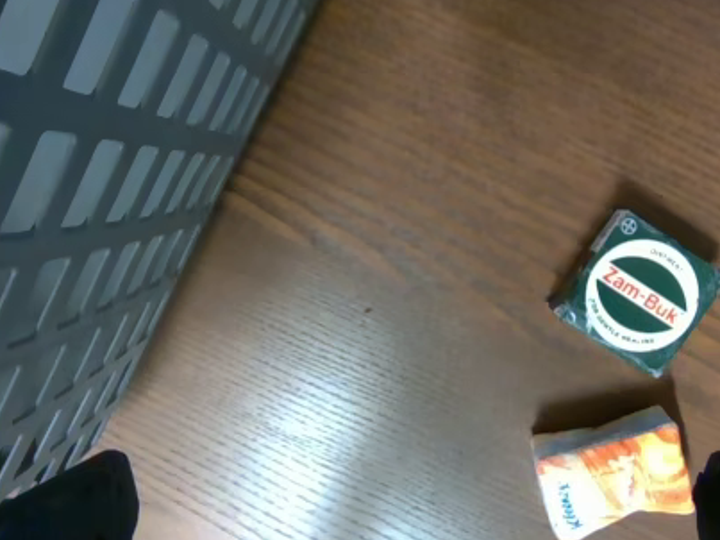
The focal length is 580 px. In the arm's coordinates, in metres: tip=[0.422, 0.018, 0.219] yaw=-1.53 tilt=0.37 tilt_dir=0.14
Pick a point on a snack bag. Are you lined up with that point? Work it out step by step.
Snack bag: at (610, 467)
Spot straight below the gripper: (424, 306)
Gap right in the picture ≈ 0.094 m
Gap up in the picture ≈ -0.075 m
Picture right, in the arm's axes = (cos(yaw), sin(yaw)) = (cos(-1.53), sin(-1.53)) = (0.041, -0.999)
Picture up, in the arm's axes = (-sin(yaw), cos(yaw)) = (0.999, 0.041)
Move = gap right · picture right + gap up · picture up = 0.094 · (0.041, -0.999) + (-0.075) · (0.999, 0.041) = (-0.071, -0.097) m
New position = tip + move = (0.422, 0.018) + (-0.071, -0.097) = (0.351, -0.079) m
Distance to move = √((-0.071)² + (-0.097)²) = 0.120 m
Lined up (within 0.02 m)? 0.120 ≥ 0.02, so no
